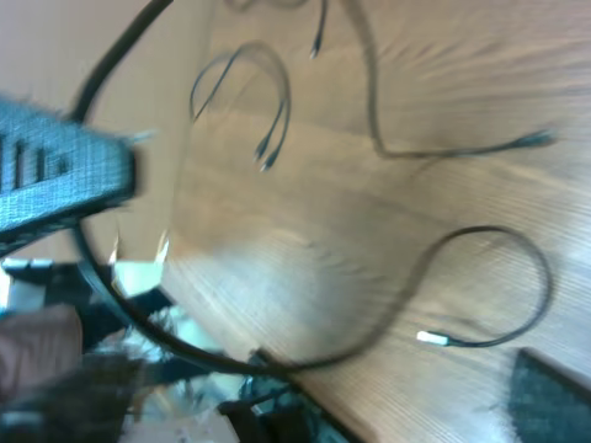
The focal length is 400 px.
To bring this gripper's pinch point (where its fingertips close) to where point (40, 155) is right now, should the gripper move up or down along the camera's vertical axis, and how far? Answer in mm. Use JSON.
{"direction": "up", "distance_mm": 52}

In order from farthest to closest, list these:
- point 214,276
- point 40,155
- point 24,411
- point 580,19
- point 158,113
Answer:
point 158,113, point 214,276, point 580,19, point 40,155, point 24,411

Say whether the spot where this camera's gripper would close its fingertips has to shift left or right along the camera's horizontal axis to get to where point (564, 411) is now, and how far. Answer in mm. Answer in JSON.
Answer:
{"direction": "right", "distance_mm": 40}

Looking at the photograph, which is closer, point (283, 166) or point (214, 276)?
point (283, 166)

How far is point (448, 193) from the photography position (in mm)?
430

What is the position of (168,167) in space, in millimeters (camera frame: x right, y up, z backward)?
(-281, 119, -912)

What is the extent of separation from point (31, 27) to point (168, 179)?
35.5cm

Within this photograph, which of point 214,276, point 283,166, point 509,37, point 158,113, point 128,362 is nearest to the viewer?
point 128,362

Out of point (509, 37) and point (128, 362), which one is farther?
point (509, 37)

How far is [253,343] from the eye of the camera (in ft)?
2.22

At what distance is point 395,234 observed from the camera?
47.8 cm

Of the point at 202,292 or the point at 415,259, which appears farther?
the point at 202,292

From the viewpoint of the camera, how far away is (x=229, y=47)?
0.80m

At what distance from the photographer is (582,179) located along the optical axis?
0.33m

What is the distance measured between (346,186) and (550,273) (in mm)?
273

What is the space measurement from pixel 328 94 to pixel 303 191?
0.15m

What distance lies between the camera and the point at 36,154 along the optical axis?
11.1 cm

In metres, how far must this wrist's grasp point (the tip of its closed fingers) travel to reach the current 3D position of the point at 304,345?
0.51

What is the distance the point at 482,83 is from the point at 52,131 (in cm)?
41.6

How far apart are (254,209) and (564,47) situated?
497 mm

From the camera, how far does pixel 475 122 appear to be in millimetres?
412

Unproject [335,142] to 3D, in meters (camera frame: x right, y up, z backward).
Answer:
(0.058, 0.113, -0.565)

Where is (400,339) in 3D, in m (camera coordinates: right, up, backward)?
(0.125, -0.139, -0.463)

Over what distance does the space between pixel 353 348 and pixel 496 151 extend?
29.7cm

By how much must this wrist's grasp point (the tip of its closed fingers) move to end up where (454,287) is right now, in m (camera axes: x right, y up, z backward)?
(0.164, -0.036, -0.322)

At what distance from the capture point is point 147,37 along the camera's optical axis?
0.81 m

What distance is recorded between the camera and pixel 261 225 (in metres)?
0.68
